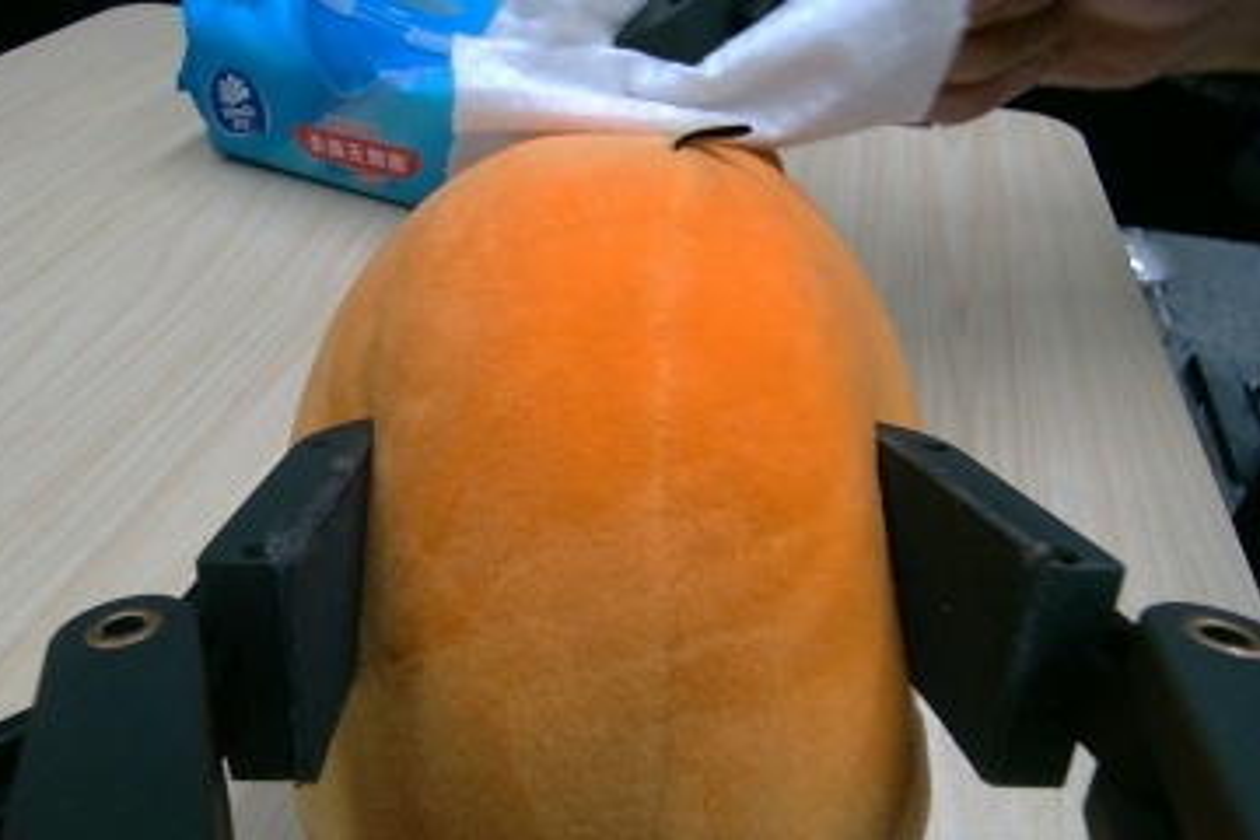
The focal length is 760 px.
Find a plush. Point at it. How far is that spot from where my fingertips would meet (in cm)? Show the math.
Where the fingertips would meet: at (614, 471), depth ≈ 11.4 cm
Plush: at (607, 348), depth ≈ 7.9 cm
Ahead = object depth - fingertip depth = 7.9 - 11.4 = -3.5 cm
Right of the fingertips ≈ -0.4 cm
Down from the fingertips ≈ -1.5 cm
Straight-line distance = sqrt(ahead^2 + right^2 + down^2) = sqrt((-3.5)^2 + (-0.4)^2 + (-1.5)^2) = 3.8 cm
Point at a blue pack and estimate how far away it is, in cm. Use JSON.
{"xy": [316, 78], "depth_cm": 29.5}
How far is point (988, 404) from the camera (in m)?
0.242
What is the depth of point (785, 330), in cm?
8.3
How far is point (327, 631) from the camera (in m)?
0.075
